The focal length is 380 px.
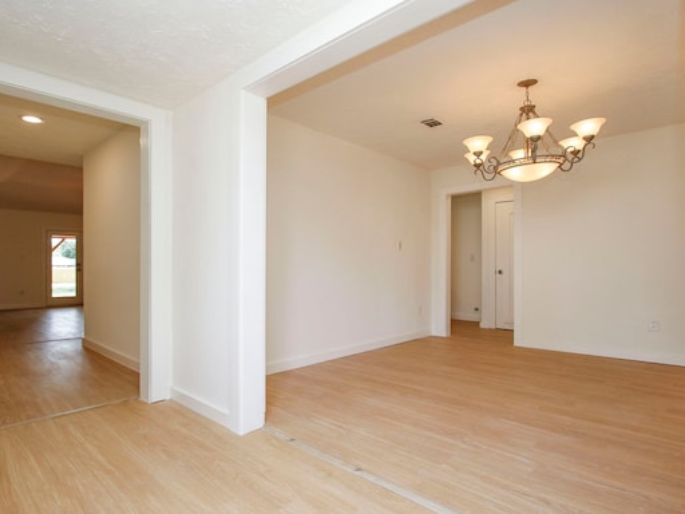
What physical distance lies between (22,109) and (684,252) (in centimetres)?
681

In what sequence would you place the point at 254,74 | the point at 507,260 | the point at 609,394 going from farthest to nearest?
1. the point at 507,260
2. the point at 609,394
3. the point at 254,74

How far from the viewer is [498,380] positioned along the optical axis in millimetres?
3657

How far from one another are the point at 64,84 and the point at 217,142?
110cm

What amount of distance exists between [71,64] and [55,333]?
5.04 meters

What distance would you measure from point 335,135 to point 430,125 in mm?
1066

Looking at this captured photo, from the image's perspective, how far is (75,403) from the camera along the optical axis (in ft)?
9.16

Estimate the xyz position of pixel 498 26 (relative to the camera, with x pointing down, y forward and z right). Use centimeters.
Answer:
(-142, 237, 95)

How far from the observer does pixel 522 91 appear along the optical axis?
10.8 feet

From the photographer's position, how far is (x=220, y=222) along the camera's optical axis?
2.58 meters

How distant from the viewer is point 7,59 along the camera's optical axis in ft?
7.21

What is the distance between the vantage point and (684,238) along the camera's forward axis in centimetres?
432

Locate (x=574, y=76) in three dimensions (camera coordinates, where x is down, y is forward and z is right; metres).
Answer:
(-1.42, 3.07, 1.81)

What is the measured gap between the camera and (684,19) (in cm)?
237

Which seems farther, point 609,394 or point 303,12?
point 609,394

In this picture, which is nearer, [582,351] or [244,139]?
[244,139]

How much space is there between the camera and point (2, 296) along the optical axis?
869 centimetres

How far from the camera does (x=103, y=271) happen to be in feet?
14.5

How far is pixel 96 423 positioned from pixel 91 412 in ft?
0.80

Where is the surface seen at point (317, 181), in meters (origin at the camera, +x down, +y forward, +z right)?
(-0.85, 4.22, -0.29)

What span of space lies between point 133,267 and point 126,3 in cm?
277

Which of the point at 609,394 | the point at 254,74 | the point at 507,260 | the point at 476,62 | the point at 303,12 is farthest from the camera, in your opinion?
the point at 507,260

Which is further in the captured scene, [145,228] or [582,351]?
[582,351]
